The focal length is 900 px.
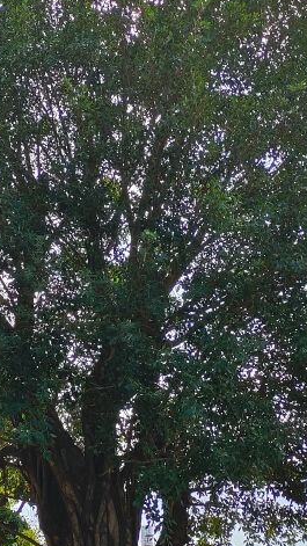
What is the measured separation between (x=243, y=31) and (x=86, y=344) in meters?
4.47

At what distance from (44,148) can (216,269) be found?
2619mm

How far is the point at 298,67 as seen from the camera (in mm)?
11780

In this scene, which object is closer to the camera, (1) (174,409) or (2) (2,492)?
(1) (174,409)

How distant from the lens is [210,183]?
1057 cm

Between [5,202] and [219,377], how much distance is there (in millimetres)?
3081

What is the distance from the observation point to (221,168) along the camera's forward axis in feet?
36.5

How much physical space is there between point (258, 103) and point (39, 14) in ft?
9.33

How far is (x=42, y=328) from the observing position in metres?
10.0

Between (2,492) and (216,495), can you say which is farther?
(2,492)

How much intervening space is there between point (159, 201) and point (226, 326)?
1.81 metres

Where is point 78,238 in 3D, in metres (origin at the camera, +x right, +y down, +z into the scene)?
(-0.93, -0.43, 11.14)

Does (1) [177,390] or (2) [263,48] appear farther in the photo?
(2) [263,48]

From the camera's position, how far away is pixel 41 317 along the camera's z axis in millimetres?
9972

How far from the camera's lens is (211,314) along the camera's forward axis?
10.5 meters

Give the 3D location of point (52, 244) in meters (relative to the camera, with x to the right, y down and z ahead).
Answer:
(-1.22, -0.35, 10.84)

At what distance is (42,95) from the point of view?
36.2 feet

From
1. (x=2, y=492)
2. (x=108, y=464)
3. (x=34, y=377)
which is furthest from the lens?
(x=2, y=492)

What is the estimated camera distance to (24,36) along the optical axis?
10.3 meters

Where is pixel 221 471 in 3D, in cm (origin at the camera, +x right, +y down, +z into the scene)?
(74, 216, 981)

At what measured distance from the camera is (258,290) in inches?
409

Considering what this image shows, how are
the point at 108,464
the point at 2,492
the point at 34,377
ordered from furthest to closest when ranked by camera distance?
the point at 2,492 → the point at 108,464 → the point at 34,377

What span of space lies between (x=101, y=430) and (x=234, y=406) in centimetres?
183
